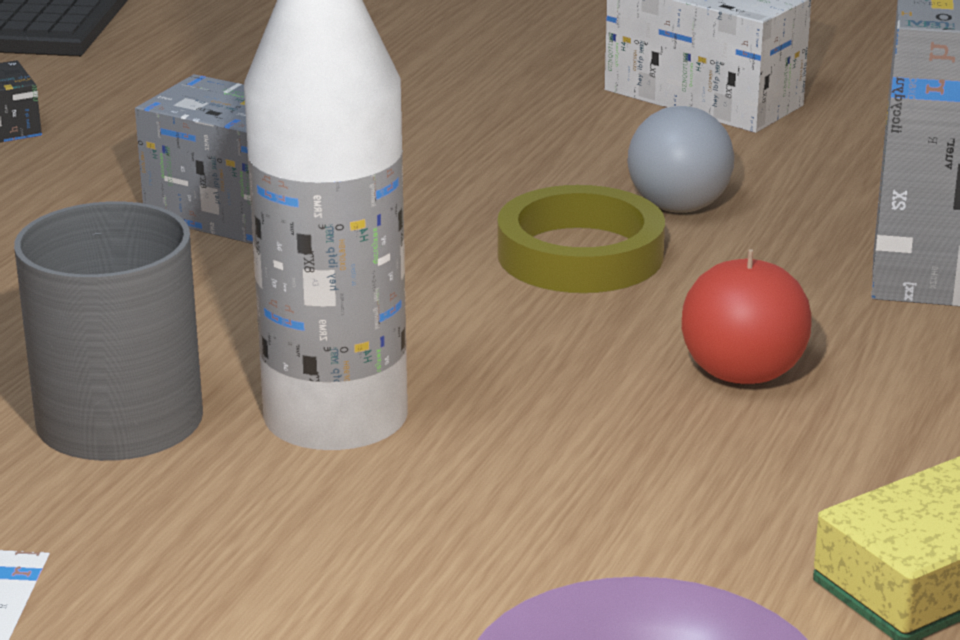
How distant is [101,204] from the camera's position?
1085 mm

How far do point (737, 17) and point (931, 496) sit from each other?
530mm

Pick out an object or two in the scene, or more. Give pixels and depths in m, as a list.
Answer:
- mug (110, 329): 1.026 m

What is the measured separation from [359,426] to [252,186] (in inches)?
5.35

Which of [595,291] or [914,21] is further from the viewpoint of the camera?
[595,291]

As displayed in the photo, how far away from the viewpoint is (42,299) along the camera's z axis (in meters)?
1.026

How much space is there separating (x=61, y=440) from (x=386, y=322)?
177mm

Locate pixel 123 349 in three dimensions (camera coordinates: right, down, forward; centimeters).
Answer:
(-17.6, 1.5, 103.2)

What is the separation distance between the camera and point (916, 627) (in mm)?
921

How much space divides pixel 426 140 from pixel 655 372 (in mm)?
347

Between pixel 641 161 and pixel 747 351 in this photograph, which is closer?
pixel 747 351

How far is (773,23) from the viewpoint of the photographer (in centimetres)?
140.5

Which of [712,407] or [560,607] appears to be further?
[712,407]

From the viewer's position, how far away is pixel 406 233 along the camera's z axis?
1.294 metres

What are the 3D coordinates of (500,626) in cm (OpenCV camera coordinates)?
(0.9, 13.2, 90.2)

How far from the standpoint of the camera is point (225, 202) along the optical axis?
127.6 centimetres

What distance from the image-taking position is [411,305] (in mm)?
1209

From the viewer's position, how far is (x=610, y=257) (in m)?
1.214
